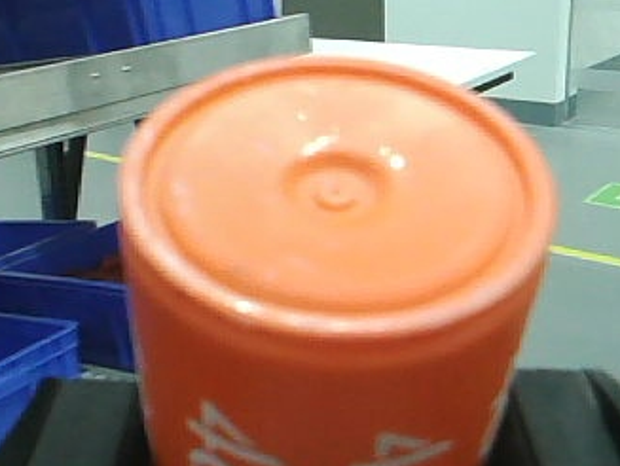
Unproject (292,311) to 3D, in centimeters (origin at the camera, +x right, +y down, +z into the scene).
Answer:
(-0.2, 0.7, 8.3)

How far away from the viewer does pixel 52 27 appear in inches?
50.72

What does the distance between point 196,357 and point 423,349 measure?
0.021 m

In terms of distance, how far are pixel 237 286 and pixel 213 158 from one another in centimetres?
1.8

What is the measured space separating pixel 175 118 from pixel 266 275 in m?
0.026

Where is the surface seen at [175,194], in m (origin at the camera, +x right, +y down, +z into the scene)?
(-0.013, -0.004, 0.093)

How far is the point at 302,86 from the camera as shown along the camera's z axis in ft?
0.346

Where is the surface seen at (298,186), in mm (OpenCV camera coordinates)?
(-1, -5, 94)

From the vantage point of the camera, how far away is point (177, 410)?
9.5 centimetres

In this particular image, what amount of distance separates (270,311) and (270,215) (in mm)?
12

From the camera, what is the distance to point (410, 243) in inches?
3.51

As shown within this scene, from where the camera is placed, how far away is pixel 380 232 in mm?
90

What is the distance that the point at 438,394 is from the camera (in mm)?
88

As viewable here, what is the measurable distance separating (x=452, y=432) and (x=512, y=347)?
0.010 m

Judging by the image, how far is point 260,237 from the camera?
0.089 meters

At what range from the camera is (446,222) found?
9.1cm

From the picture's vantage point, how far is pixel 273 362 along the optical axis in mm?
84

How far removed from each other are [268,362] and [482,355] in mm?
20
